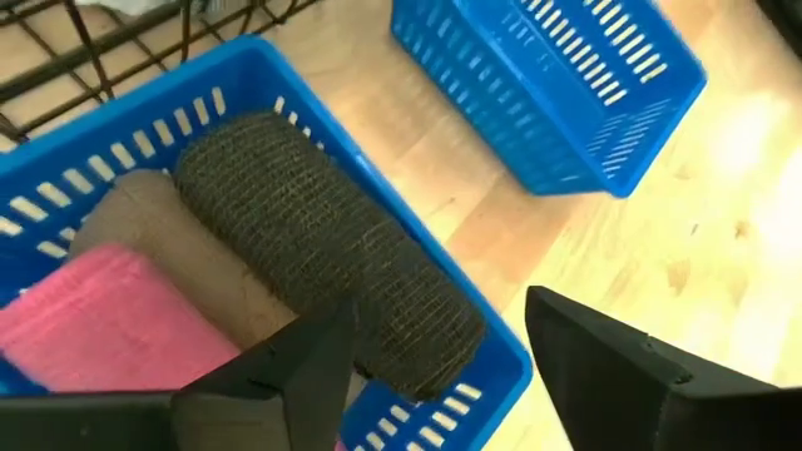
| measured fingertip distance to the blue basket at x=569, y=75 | 208mm. |
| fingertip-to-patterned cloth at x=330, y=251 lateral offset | Left 33mm. |
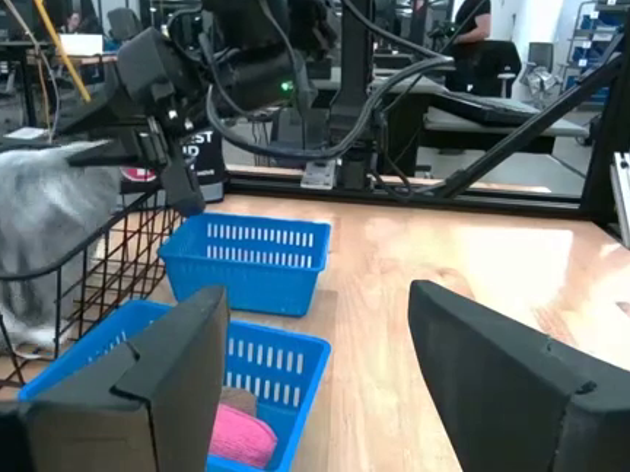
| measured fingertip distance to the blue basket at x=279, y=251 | 396mm. |
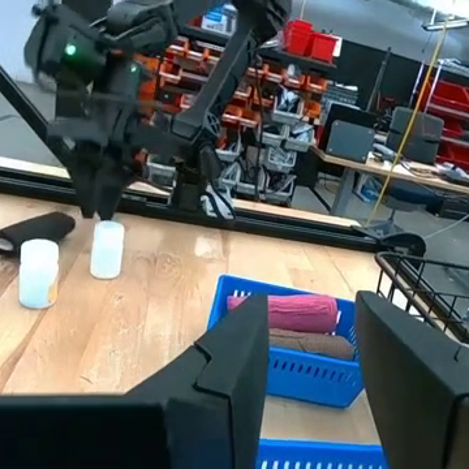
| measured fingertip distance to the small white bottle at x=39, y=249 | 375mm. |
